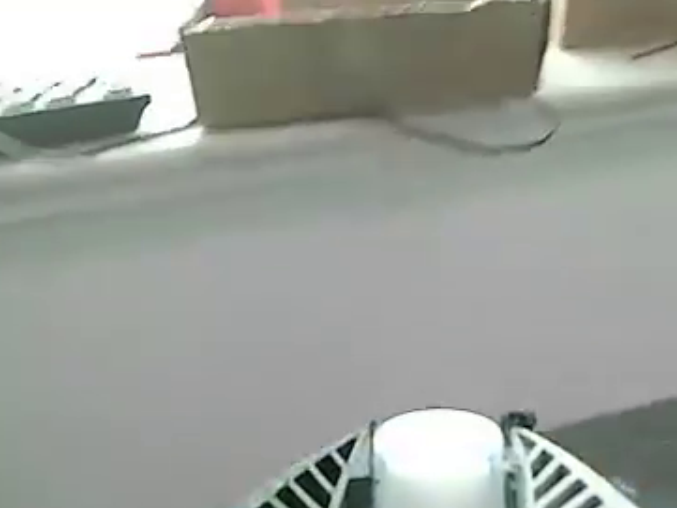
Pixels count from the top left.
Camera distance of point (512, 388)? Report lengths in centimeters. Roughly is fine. Approx. 60 centimeters
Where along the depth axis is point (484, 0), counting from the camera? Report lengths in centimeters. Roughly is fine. Approx. 41 centimeters
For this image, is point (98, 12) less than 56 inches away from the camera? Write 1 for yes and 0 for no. 1
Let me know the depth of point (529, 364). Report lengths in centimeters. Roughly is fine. Approx. 60 centimeters
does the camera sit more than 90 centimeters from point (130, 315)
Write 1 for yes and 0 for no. 0
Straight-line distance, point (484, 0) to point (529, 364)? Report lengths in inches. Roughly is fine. Approx. 11 inches
